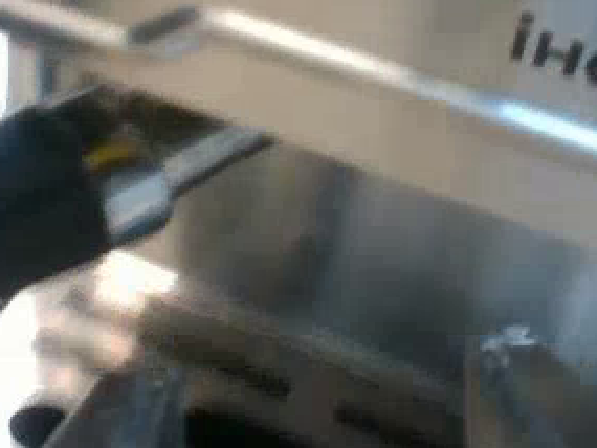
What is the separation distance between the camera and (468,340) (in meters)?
0.32

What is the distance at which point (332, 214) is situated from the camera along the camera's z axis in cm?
31.1

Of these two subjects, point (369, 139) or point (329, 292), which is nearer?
point (369, 139)

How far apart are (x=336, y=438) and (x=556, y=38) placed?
0.690 feet

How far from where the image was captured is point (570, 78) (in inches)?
5.07

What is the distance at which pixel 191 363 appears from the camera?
334 mm

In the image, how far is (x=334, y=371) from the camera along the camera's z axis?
13.26 inches

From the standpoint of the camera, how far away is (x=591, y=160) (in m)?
0.13

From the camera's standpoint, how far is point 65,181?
0.755 ft

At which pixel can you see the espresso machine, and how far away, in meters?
(447, 32), 0.131 meters

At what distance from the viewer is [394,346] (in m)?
0.34

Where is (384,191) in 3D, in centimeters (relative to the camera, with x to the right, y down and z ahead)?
(2.0, -0.8, 30.0)

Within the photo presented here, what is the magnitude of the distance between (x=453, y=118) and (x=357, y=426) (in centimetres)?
20.0

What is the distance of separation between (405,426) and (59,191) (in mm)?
134

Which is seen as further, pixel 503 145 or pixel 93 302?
pixel 93 302

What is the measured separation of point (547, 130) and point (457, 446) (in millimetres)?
203

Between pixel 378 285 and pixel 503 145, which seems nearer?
pixel 503 145

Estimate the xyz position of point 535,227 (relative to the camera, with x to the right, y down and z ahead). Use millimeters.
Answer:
(26, 0, 143)
